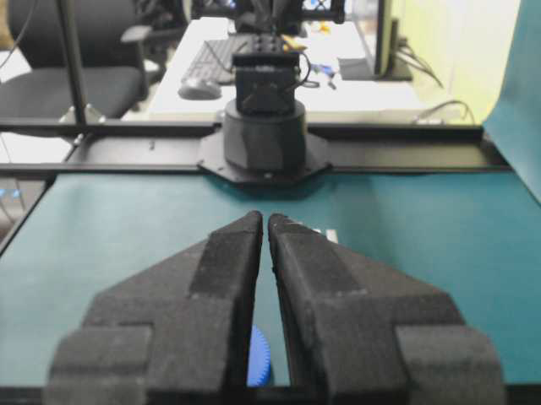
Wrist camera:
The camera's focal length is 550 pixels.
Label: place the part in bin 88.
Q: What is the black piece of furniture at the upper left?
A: It is an office chair.
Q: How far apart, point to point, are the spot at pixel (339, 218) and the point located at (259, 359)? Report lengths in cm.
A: 27.4 centimeters
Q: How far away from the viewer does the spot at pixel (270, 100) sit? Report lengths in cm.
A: 74.8 centimeters
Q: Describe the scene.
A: A black two-fingered gripper hangs over a teal tabletop, partly hiding a blue object and a small pale object. Behind the table edge is a dark robot base, with a desk holding a keyboard and mouse farther back. A black office chair stands at the upper left.
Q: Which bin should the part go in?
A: The part should go in bin 88.
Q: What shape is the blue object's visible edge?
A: Rounded, curved
